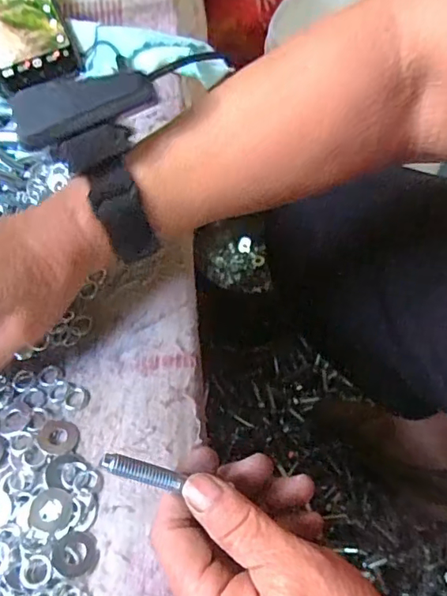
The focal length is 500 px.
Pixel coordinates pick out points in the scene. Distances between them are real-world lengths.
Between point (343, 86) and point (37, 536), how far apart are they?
25.6cm

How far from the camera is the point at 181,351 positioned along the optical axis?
28.9 centimetres

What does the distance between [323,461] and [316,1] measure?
71.6 centimetres

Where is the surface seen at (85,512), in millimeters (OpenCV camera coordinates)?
(-69, 108, 238)

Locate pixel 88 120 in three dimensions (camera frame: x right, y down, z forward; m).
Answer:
(-0.066, -0.085, 0.248)

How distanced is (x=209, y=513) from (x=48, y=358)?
6.18 inches

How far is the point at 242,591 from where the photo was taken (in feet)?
0.557

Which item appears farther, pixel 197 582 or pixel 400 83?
pixel 400 83

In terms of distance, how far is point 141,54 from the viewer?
0.450 metres

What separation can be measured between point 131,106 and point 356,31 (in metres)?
0.109

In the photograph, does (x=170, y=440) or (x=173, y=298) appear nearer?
(x=170, y=440)

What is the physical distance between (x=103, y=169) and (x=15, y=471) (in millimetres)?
164

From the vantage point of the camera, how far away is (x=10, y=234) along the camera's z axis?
0.251 m

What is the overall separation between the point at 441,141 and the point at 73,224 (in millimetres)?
193

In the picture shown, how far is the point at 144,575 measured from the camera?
0.700 ft

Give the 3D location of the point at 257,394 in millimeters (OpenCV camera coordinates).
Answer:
(55, 159, 813)

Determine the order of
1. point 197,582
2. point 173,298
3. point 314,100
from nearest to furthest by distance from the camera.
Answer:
1. point 197,582
2. point 314,100
3. point 173,298

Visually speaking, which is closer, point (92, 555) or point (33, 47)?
point (92, 555)

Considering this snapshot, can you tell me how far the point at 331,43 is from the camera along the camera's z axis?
0.250 m

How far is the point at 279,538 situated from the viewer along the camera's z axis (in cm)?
17.5

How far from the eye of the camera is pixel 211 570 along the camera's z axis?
0.179 meters

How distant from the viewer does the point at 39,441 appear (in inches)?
10.35

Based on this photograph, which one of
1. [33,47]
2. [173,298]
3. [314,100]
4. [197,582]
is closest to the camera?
[197,582]
